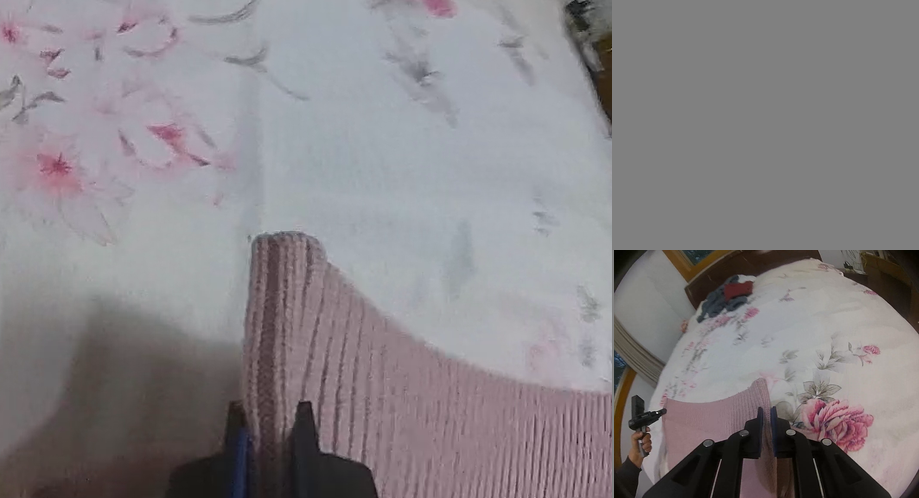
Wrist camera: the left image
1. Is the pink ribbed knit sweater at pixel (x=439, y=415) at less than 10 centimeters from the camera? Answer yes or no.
no
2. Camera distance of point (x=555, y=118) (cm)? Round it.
Point (x=555, y=118) sits about 65 centimeters away.
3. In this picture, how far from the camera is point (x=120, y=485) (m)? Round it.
I'd estimate 0.17 meters.
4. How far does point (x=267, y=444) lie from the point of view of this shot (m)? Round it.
The camera is 0.11 meters from point (x=267, y=444).
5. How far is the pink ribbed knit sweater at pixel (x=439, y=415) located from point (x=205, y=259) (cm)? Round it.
Around 13 centimeters, point to point.
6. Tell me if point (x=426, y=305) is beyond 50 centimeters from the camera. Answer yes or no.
no
